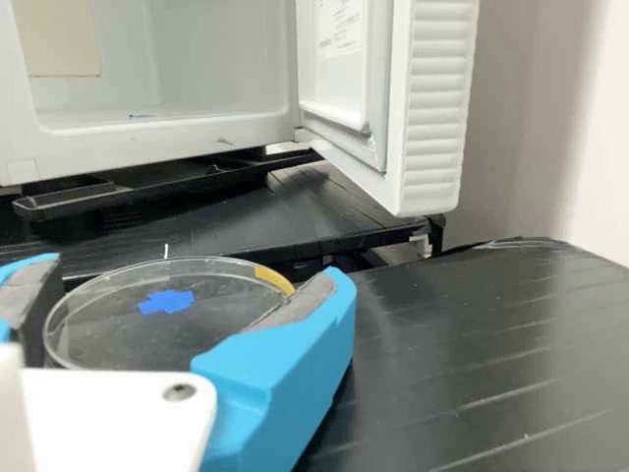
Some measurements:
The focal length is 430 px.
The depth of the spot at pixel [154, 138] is 0.388 meters.
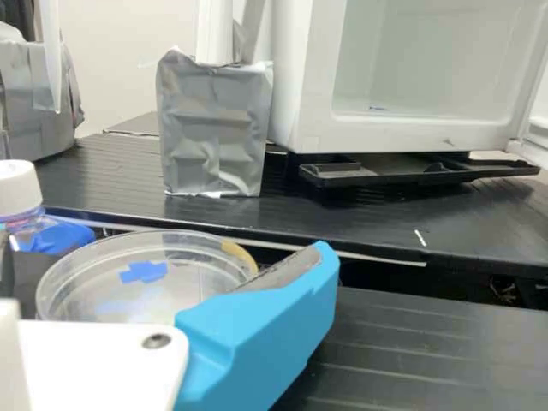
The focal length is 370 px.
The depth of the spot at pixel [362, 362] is 0.156 meters.
